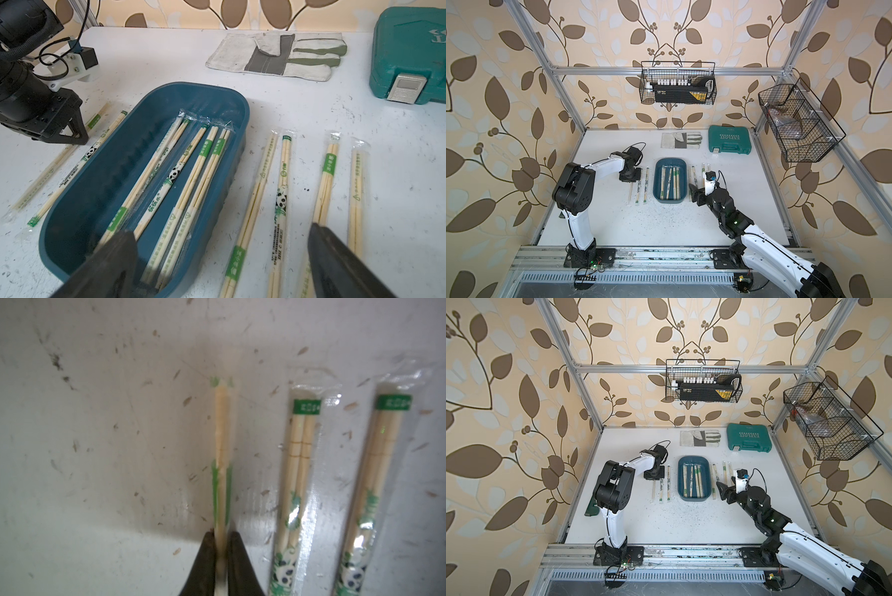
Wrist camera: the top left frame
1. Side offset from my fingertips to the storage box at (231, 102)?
Right: 1.7 cm
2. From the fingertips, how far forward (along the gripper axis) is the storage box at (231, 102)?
22.7 cm
